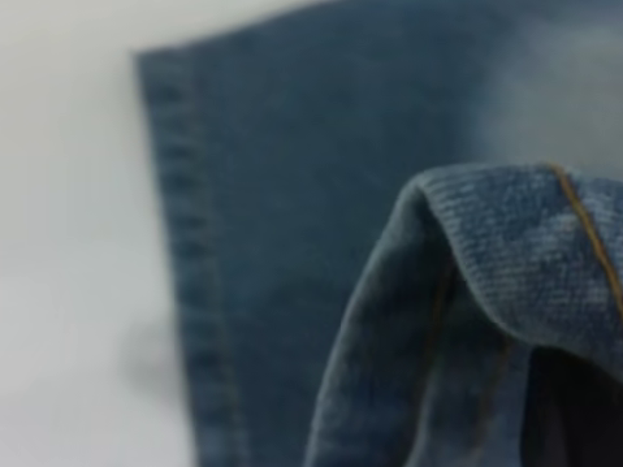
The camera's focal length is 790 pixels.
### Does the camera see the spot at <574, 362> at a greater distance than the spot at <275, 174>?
nope

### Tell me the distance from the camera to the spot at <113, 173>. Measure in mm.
about 296 mm

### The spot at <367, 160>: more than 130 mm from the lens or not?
yep

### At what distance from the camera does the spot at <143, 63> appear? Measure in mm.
about 306 mm

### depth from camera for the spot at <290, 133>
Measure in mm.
about 303 mm

